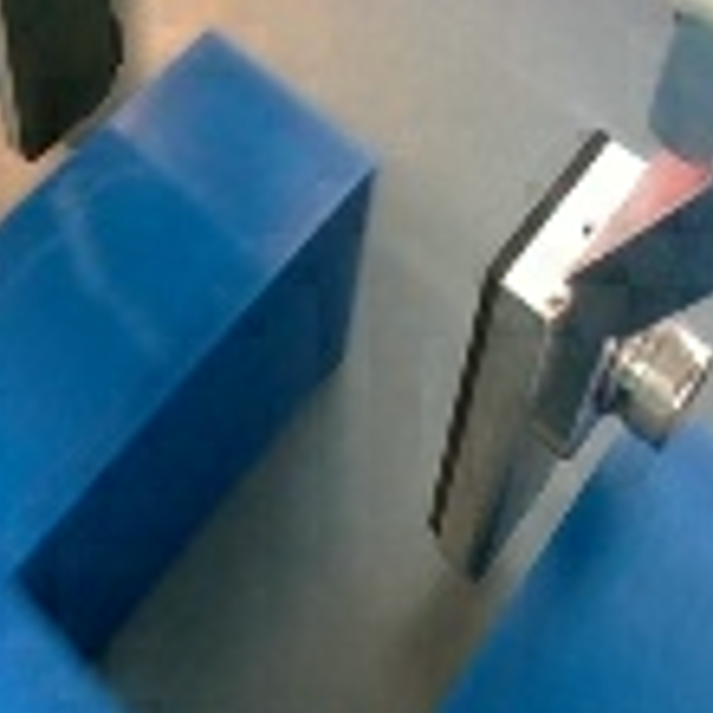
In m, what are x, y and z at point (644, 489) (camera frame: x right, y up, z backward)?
(0.032, -0.011, -0.118)

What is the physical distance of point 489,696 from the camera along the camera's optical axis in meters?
0.103

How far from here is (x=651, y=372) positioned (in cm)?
12.2

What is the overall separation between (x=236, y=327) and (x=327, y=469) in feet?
0.106

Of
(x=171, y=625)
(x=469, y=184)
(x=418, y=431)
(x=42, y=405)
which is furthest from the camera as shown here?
(x=469, y=184)

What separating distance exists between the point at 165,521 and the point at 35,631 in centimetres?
3.2

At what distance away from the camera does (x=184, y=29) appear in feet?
0.629

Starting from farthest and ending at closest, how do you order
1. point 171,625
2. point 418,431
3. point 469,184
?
1. point 469,184
2. point 418,431
3. point 171,625

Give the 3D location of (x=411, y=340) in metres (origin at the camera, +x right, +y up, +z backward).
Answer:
(0.008, 0.002, -0.163)

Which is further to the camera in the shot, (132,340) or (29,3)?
(29,3)

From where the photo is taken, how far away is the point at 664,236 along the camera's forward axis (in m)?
0.105

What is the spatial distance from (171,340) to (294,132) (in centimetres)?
3.1

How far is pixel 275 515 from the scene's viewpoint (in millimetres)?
144

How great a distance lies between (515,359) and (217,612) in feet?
0.158

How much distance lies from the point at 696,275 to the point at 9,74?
0.106 m

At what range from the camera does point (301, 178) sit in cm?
13.4

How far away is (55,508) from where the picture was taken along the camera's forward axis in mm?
105

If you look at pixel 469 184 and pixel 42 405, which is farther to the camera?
pixel 469 184

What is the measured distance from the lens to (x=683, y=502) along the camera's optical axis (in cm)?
11.8

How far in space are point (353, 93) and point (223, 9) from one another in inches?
1.13

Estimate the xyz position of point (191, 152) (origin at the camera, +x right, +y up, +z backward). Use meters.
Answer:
(-0.022, 0.020, -0.134)

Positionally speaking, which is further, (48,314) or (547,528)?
(547,528)

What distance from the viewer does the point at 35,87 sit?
163 mm
